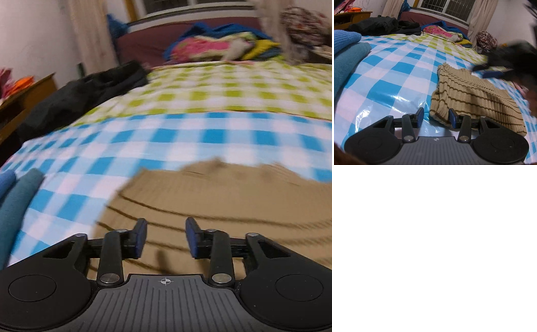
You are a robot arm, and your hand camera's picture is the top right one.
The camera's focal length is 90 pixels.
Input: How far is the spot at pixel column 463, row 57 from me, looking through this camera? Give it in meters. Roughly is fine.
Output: approx. 0.61 meters
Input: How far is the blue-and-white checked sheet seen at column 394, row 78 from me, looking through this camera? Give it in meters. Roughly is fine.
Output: approx. 0.20 meters
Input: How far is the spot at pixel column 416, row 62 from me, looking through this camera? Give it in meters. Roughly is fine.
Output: approx. 0.31 meters
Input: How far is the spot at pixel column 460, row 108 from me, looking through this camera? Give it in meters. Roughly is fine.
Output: approx. 0.18 meters
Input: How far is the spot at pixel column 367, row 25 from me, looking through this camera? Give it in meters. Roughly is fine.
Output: approx. 0.42 meters
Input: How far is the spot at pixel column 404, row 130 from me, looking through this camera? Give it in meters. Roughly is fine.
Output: approx. 0.07 meters
